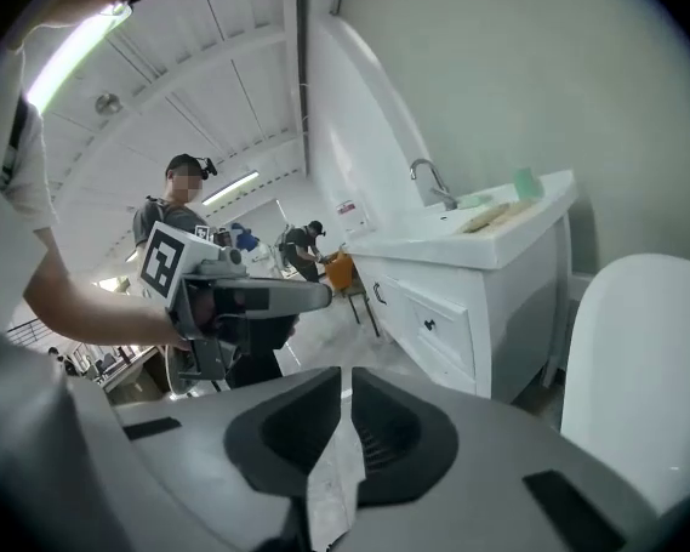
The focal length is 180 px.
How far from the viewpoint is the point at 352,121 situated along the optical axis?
4.152 feet

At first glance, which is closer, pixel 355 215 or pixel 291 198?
pixel 355 215

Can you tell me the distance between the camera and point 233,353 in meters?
0.174

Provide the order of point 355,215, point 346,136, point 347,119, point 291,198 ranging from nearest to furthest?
point 347,119 → point 346,136 → point 355,215 → point 291,198

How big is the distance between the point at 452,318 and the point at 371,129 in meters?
1.337

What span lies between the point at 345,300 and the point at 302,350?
1.051 m

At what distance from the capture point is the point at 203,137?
1800 millimetres

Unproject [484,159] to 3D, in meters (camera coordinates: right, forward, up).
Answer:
(0.642, 0.640, 0.540)

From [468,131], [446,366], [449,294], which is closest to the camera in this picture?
[449,294]

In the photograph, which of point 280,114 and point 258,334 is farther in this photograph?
point 280,114

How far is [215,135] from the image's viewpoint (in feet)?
6.240

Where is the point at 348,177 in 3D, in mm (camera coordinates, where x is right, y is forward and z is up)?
(40, 2016, 1162)

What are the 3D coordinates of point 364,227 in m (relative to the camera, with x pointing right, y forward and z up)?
(0.219, 2.041, 0.552)

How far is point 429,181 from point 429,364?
1010 mm

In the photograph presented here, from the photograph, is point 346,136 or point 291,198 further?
point 291,198

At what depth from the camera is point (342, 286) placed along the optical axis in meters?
2.804

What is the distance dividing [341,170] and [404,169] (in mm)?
1363

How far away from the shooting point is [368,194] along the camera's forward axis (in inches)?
68.29

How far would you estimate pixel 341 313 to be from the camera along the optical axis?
88.89 inches

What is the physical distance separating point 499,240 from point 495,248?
12 millimetres

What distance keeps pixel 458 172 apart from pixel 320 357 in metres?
1.687

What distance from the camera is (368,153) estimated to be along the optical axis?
4.307 ft

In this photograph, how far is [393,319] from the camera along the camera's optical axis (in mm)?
932
